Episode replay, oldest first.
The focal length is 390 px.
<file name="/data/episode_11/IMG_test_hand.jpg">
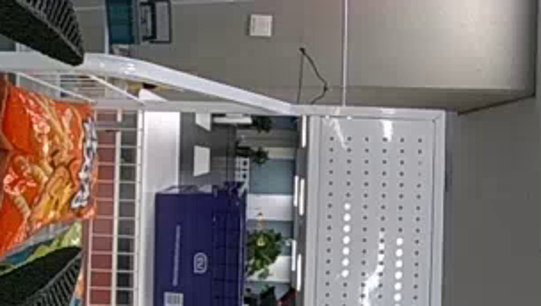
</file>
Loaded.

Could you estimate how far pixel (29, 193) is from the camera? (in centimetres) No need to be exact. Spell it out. Thirty-five centimetres.
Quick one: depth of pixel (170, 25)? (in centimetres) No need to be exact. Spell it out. One hundred eighty-six centimetres.
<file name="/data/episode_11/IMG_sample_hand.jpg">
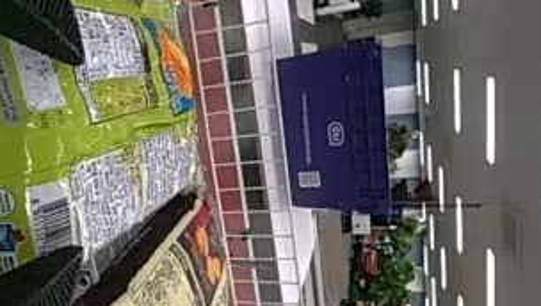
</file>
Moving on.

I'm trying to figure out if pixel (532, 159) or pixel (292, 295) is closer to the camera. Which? Pixel (292, 295).
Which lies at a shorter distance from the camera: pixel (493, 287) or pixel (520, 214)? Pixel (520, 214).
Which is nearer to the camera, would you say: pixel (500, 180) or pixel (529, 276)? Pixel (529, 276).
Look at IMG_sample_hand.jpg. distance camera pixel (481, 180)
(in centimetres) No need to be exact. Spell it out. Six hundred sixty-six centimetres.
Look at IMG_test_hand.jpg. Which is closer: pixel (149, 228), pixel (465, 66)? Pixel (149, 228).
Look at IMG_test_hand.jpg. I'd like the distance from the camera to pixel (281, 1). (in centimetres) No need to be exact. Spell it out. Two hundred twenty-six centimetres.
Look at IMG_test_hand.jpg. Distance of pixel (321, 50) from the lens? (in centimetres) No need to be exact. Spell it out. Two hundred twenty-seven centimetres.
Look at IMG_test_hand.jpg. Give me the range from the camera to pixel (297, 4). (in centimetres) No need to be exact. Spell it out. Two hundred twenty-six centimetres.
